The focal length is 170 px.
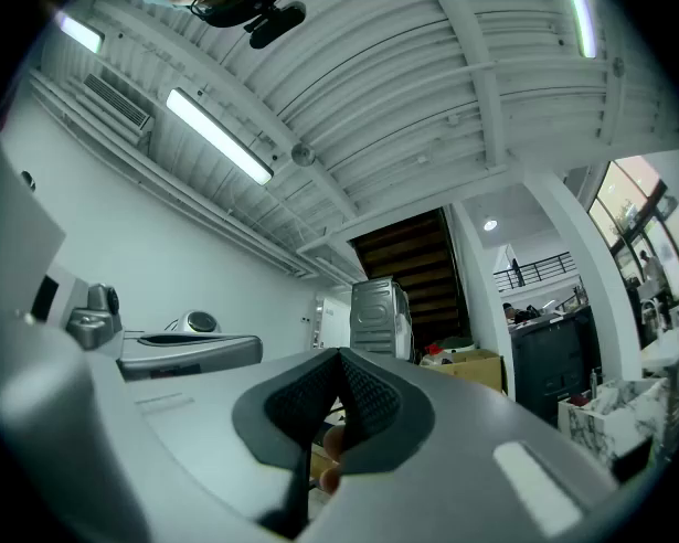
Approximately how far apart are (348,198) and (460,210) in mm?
1209

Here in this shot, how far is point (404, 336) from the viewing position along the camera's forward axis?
1.424 m

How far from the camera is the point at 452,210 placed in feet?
5.237

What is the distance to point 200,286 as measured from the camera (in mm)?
1768

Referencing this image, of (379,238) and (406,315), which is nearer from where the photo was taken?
(406,315)

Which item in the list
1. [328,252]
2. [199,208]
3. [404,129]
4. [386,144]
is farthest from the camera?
[328,252]

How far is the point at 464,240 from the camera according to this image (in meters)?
1.437

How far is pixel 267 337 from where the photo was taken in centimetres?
234.5

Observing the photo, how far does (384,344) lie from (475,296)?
45.14 inches

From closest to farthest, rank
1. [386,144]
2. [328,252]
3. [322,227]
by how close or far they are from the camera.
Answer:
[386,144] < [322,227] < [328,252]

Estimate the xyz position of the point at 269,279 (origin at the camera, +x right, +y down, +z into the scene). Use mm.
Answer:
(-1138, 138, 2632)

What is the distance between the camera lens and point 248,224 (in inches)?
91.51

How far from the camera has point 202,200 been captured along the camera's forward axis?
1528mm

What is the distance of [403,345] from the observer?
1347 millimetres

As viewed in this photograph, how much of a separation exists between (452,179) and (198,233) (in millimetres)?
3084

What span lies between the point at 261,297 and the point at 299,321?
851mm

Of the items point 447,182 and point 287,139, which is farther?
point 447,182

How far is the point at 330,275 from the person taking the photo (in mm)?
3103

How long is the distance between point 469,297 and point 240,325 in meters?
3.165

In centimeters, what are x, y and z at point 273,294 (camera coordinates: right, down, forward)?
(-108.0, 37.1, 262.3)

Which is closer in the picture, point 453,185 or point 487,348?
point 487,348

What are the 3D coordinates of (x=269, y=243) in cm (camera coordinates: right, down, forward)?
(-95.4, -38.4, 218.5)

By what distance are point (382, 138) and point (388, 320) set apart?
1.652 m
